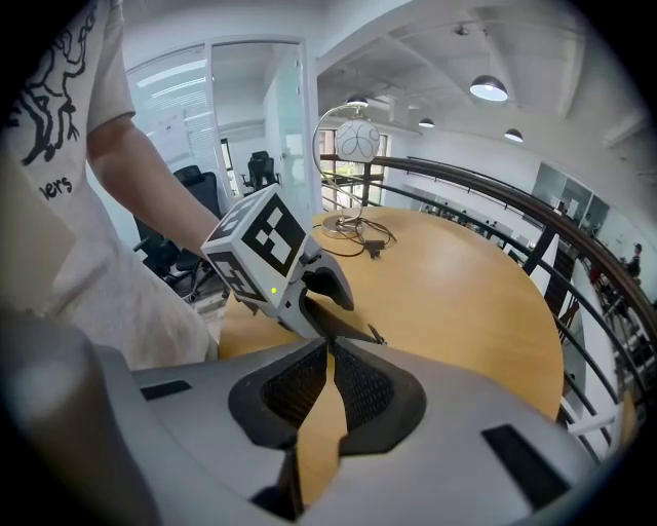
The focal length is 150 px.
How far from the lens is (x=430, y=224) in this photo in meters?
0.617

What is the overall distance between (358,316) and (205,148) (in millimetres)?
1888

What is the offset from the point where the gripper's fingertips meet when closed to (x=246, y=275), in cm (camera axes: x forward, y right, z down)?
(0.1, -5.4, -4.3)

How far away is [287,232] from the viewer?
0.431 ft

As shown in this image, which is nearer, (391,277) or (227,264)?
(227,264)

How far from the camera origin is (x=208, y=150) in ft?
3.559

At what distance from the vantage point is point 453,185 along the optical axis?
4.347 metres

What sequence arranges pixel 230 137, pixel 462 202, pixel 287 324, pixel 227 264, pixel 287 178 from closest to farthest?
pixel 227 264
pixel 287 324
pixel 287 178
pixel 230 137
pixel 462 202

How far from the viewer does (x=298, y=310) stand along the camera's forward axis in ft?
0.557

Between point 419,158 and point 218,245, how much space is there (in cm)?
681.6

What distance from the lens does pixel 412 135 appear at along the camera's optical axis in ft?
14.086

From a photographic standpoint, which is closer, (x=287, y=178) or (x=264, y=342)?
(x=264, y=342)

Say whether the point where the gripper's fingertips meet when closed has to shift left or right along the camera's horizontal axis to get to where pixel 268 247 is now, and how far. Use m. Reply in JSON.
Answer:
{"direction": "left", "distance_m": 0.039}

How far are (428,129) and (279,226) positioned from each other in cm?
663.5

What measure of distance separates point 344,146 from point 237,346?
53.6 cm

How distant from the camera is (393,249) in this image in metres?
0.470

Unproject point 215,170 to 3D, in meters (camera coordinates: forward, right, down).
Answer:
(1.221, -1.142, -0.924)

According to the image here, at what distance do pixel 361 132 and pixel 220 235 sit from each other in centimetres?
43.1

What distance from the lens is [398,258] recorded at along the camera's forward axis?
17.03 inches

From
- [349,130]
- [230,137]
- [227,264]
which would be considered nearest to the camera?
[227,264]

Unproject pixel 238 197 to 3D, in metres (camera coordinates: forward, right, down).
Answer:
(3.605, -2.382, -1.699)

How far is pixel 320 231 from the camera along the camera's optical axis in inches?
22.44

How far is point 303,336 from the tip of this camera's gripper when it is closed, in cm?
7.4

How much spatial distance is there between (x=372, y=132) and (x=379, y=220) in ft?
1.170

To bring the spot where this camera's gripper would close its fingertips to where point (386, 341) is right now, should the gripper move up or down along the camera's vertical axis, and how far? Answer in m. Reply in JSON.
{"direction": "down", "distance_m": 0.090}

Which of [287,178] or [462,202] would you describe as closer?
[287,178]

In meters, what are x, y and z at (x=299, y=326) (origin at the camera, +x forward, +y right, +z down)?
(0.167, -0.034, 0.073)
